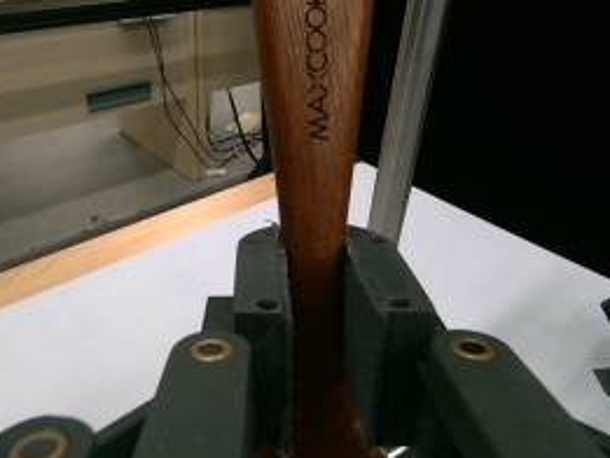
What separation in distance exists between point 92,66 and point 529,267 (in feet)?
4.20

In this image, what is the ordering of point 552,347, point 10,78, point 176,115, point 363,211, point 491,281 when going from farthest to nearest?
point 176,115 > point 10,78 > point 363,211 > point 491,281 > point 552,347

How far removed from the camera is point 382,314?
74 mm

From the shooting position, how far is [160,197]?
1705 mm

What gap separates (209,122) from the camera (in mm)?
1767

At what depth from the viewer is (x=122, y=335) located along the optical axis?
40.6cm

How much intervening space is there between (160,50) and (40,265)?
1186 mm

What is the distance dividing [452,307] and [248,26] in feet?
4.82

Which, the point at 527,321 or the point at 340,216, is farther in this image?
the point at 527,321

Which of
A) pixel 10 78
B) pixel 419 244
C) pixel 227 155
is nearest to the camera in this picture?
pixel 419 244

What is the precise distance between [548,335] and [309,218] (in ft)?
1.41

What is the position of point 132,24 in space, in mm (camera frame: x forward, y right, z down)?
(1413, -492, -582)

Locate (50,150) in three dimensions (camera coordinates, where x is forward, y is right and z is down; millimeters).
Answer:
(1918, -1003, -310)

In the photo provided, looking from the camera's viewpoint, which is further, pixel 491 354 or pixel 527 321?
pixel 527 321

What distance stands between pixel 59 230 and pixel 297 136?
62.94 inches

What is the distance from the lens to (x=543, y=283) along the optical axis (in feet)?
1.69

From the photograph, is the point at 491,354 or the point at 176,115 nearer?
the point at 491,354

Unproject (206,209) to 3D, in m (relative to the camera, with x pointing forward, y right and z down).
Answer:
(0.595, -0.117, -0.023)

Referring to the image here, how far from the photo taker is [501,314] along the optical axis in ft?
1.55

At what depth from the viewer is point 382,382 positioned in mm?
77

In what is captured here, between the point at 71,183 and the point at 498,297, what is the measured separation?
5.276 ft

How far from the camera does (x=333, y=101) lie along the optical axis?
0.09 meters

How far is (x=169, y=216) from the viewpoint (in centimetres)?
58.4
